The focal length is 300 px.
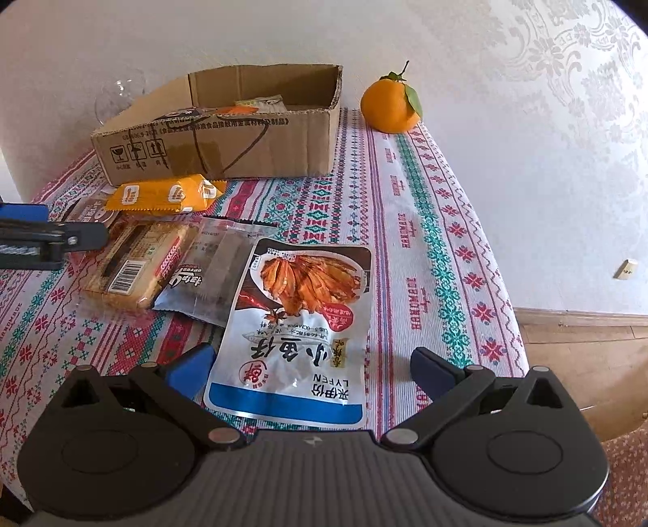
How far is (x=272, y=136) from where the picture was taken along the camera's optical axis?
0.736ft

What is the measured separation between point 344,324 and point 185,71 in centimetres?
50.1

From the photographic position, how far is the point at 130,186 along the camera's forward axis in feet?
0.590

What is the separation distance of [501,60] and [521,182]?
25.2 cm

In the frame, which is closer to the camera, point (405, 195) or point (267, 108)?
point (405, 195)

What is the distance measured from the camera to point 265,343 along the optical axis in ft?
0.472

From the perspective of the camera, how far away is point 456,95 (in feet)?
1.271

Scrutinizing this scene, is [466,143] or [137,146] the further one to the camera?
[466,143]

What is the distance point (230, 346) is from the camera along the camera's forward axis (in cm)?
14.0

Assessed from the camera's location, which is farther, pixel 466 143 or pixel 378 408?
pixel 466 143

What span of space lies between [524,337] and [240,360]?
0.987 m

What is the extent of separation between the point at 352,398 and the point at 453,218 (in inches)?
7.10

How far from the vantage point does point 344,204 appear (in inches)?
9.52

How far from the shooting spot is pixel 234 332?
0.145m

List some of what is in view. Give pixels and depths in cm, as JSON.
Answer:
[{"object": "orange", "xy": [391, 108], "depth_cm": 33.5}, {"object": "grey foil packet", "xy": [206, 276], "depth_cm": 16.5}, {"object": "white fish-snack pouch", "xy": [295, 324], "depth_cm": 15.3}, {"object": "yellow-orange packet", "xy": [166, 194], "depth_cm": 17.5}, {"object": "cracker pack", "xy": [134, 264], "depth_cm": 16.6}]

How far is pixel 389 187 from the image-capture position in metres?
0.267

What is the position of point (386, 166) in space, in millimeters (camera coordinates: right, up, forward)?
(76, 120, 298)

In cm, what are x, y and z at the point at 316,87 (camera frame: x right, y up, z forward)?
(0.1, 29.0, 39.0)
